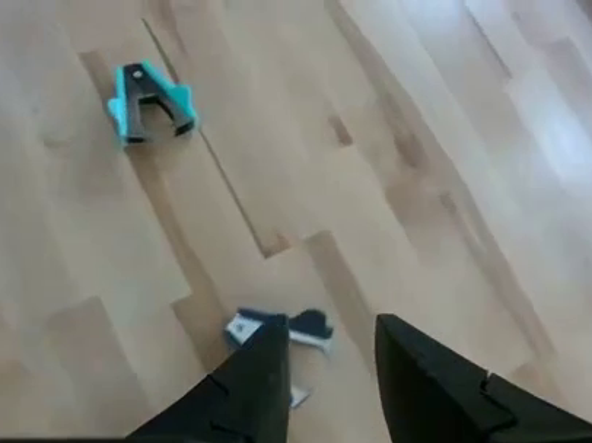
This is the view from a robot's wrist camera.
which way in the cam pic up or down so the jaws face the teal stapler remover at pixel (146, 88)
Reply in plain English. Per the wrist feed, pointing the jaws at the teal stapler remover at pixel (146, 88) needs a move up.
how far left-right is the teal stapler remover at pixel (146, 88) relative to the hand
Reply in plain English. To be in line with the teal stapler remover at pixel (146, 88), the fingertips should slide 9.6 cm left.
How much reach is still needed along the approach axis to get level with the teal stapler remover at pixel (146, 88)? Reply in plain English. The along-axis distance from the fingertips to the teal stapler remover at pixel (146, 88) works out to 18.5 cm.
